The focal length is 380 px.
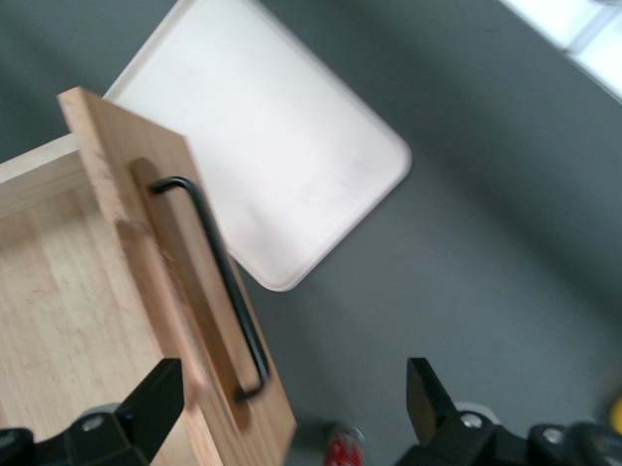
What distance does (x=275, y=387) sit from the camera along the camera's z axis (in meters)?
0.357

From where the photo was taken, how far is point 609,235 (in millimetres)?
472

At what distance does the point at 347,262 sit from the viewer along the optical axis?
0.524 meters

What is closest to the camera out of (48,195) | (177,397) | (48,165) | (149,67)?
(177,397)

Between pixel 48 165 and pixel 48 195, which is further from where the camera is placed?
pixel 48 195

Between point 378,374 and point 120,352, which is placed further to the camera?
point 378,374

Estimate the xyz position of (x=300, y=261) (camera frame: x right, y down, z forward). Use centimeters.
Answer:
(-1.4, 4.0, 53.3)

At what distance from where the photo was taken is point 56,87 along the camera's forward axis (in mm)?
563

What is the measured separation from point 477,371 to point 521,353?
0.061 m

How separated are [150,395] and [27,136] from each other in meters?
0.628

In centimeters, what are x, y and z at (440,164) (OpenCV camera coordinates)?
(16.9, -8.9, 49.5)

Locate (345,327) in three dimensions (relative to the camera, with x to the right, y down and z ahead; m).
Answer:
(0.048, 0.133, 0.531)

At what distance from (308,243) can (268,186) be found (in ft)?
0.317

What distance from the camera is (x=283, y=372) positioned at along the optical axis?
1.801 feet

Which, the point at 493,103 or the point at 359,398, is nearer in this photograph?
the point at 493,103

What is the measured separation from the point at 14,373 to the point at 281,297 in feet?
0.994

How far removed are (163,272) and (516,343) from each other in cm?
46.9

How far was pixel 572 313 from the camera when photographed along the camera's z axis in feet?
1.593

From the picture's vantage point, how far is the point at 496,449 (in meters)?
0.089

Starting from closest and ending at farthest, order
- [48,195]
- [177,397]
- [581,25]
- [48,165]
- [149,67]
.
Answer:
[177,397] → [48,165] → [48,195] → [581,25] → [149,67]

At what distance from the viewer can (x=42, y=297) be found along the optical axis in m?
0.328

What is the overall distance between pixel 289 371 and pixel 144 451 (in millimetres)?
458

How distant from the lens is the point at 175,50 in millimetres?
534
